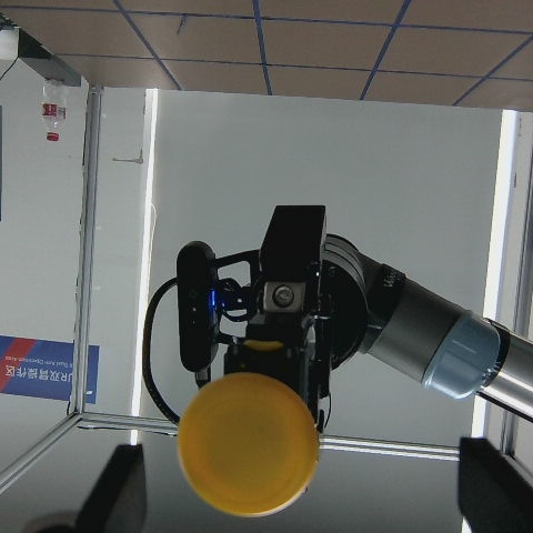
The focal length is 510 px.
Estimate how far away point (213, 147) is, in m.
2.334
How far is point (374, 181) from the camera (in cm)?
228.3
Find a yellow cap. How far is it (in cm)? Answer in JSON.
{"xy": [248, 435], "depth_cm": 13.6}
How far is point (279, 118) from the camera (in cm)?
230.0
